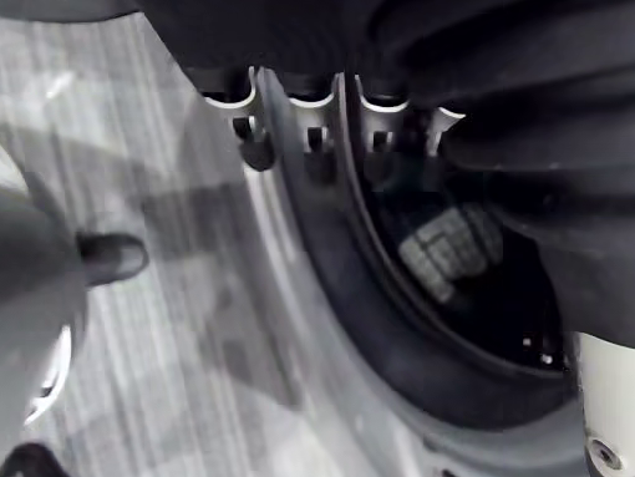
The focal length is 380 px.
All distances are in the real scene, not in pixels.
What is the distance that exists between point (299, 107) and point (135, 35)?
0.586 meters

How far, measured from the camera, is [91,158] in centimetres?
55.8

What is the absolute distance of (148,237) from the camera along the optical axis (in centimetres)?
56.6

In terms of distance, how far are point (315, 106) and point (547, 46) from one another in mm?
92

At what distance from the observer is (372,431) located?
238mm

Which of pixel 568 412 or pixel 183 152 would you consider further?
pixel 183 152

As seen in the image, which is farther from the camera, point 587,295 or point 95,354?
point 95,354

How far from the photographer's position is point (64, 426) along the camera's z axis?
0.519 metres

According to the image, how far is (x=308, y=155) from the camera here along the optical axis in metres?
0.153

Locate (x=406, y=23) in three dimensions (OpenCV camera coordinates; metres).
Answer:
(0.015, -0.035, 0.061)

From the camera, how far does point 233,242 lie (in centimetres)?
59.6

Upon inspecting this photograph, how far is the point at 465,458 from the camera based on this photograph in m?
0.164

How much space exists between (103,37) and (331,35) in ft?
2.090

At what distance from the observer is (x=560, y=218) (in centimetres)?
5.6

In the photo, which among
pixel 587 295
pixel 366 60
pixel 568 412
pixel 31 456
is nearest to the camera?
pixel 587 295

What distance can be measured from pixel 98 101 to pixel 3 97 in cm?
11.0

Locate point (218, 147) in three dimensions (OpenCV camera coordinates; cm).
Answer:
(-15.1, -14.0, 60.3)

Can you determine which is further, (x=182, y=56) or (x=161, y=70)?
(x=161, y=70)

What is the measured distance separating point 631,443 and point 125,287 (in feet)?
1.922

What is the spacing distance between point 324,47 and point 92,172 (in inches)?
22.38

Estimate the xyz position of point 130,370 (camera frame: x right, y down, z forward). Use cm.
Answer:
(-25.5, 18.1, 54.4)

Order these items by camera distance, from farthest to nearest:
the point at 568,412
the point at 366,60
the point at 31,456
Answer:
the point at 31,456
the point at 568,412
the point at 366,60

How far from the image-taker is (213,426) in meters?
0.563
